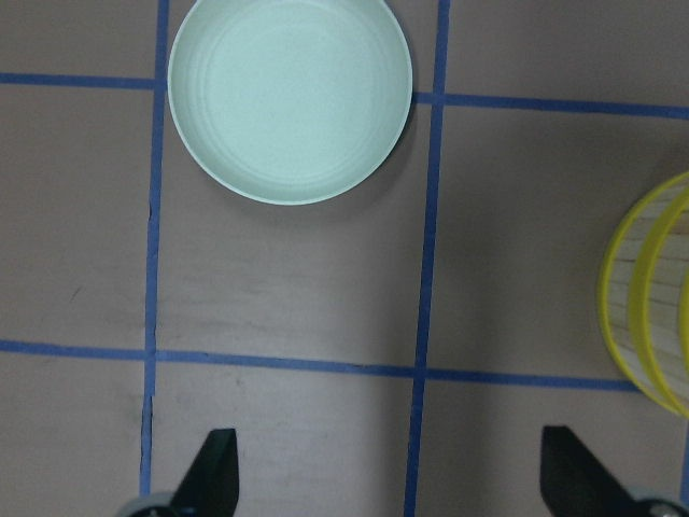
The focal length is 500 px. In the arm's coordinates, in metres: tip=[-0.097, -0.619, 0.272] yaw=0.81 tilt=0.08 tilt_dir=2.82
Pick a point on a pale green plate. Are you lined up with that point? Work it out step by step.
Pale green plate: at (291, 91)
Going straight down, the gripper lands at: (373, 315)
Gap right in the picture ≈ -0.069 m
Gap up in the picture ≈ 0.197 m
Picture right, in the arm's axes = (cos(yaw), sin(yaw)) = (cos(0.81), sin(0.81)) = (0.689, 0.724)
Picture up, in the arm's axes = (-sin(yaw), cos(yaw)) = (-0.724, 0.689)
Move = gap right × picture right + gap up × picture up = -0.069 × (0.689, 0.724) + 0.197 × (-0.724, 0.689) = (-0.190, 0.086) m
Goal = tip + move = (-0.097, -0.619) + (-0.190, 0.086) = (-0.287, -0.533) m
Length of the move = √((-0.190)² + 0.086²) = 0.209 m
Lined up (within 0.02 m)? 0.209 ≥ 0.02, so no
